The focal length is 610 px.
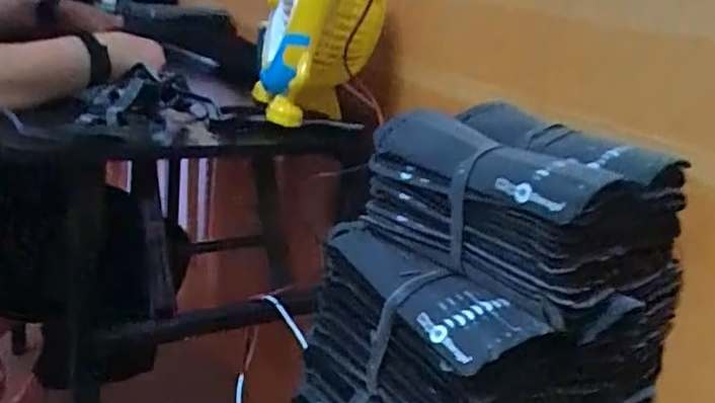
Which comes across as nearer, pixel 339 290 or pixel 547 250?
pixel 547 250

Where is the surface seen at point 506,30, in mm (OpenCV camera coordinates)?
(289, -330, 1183)

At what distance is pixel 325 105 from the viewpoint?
92.8 cm

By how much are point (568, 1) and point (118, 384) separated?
1.111 m

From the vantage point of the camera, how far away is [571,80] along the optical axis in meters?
1.369

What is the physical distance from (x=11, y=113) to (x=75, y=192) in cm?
12.9

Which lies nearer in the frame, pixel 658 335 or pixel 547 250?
pixel 547 250

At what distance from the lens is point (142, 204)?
74.4 centimetres

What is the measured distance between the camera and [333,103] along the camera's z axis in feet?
3.059

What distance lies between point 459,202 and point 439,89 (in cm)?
70.5

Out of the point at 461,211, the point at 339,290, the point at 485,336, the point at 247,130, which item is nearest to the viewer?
the point at 485,336

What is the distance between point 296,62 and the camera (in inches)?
32.15

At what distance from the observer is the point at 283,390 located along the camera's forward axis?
896 millimetres

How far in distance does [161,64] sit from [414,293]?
0.499m

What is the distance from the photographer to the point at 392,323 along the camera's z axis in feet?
1.576

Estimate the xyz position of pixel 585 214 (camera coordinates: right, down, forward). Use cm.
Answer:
(15.1, 0.8, 40.3)

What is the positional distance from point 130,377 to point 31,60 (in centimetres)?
49.3

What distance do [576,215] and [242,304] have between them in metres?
0.551

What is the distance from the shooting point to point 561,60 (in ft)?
4.324

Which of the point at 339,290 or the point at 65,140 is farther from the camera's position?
the point at 65,140

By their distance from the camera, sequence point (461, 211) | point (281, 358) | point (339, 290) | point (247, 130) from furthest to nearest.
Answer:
point (281, 358)
point (247, 130)
point (339, 290)
point (461, 211)

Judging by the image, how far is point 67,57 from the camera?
691 mm

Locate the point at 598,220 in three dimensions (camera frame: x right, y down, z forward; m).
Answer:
(0.166, 0.013, 0.421)
